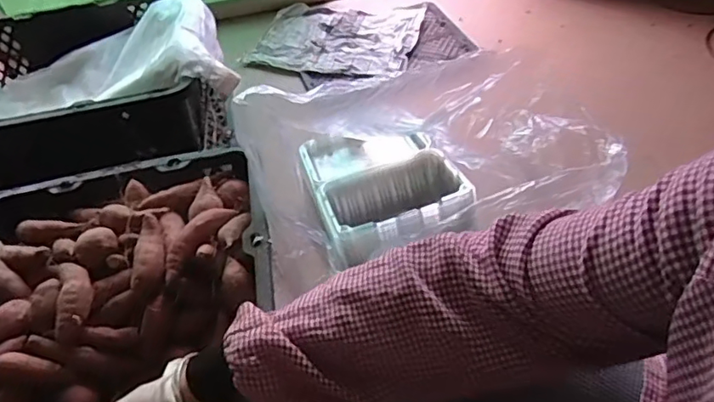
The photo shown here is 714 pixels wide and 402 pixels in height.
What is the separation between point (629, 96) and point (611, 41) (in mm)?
175

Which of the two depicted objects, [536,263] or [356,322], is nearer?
[536,263]

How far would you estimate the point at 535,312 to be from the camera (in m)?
0.34

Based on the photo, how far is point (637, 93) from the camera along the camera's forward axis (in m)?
1.28

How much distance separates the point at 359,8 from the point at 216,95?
0.88m

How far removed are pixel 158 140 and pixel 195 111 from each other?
7.8 cm

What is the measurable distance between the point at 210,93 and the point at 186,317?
0.45m

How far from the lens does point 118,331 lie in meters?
0.58

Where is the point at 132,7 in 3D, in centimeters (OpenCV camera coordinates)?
(-43.5, -37.5, 106.7)

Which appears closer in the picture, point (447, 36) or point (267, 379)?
point (267, 379)

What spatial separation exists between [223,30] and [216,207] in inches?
44.63

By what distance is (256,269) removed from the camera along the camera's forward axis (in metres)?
0.57

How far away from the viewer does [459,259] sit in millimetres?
372

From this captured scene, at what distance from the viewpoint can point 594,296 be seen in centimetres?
29.9

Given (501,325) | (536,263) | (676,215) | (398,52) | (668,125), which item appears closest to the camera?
(676,215)

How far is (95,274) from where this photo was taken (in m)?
0.62

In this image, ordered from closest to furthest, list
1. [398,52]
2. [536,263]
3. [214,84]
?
1. [536,263]
2. [214,84]
3. [398,52]

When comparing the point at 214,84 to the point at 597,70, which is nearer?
the point at 214,84

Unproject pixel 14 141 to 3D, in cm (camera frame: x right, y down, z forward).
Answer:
(-52.2, -9.1, 84.5)

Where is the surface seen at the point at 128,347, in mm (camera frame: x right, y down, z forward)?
(-240, 154, 583)

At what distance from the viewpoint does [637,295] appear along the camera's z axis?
0.923ft

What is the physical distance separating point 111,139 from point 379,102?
45.9cm

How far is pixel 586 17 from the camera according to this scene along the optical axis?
1.45 m
